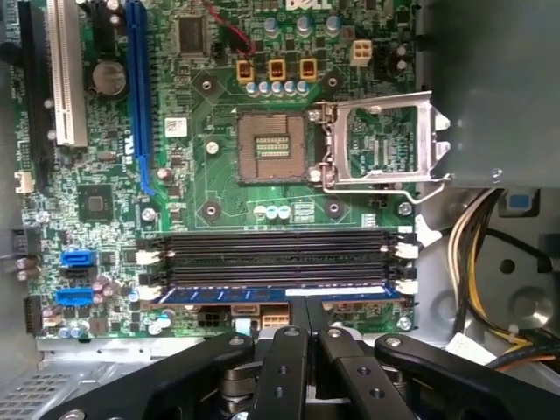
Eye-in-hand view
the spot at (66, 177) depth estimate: 21.1 cm
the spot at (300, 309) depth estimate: 15.6 cm
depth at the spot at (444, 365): 9.6 cm
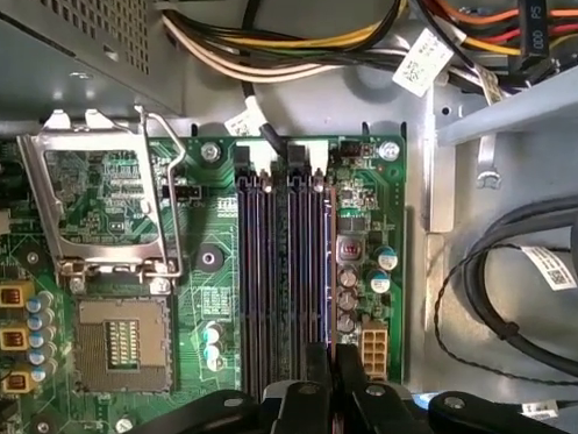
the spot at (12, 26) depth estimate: 8.5 cm
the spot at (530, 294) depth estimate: 20.0 cm
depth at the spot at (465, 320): 19.8 cm
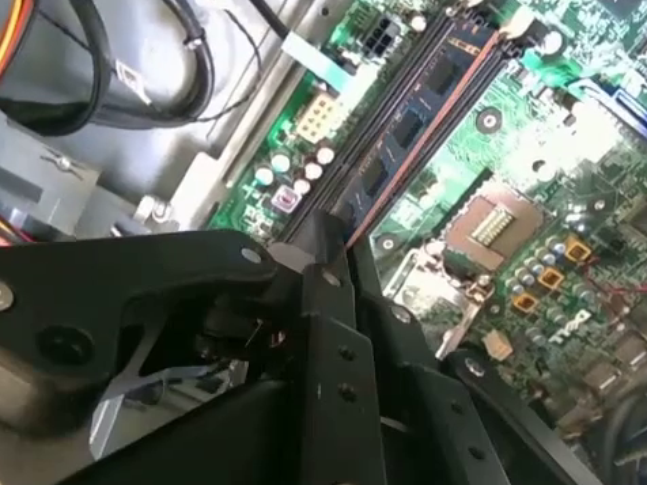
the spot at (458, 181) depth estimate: 25.7 cm
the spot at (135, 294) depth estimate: 8.2 cm
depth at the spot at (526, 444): 9.4 cm
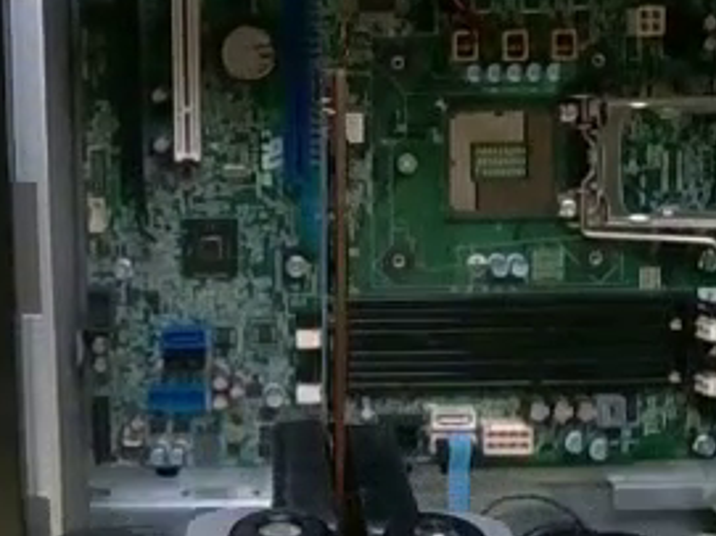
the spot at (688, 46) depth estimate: 39.3 cm
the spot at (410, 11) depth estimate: 38.3 cm
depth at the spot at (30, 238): 23.8 cm
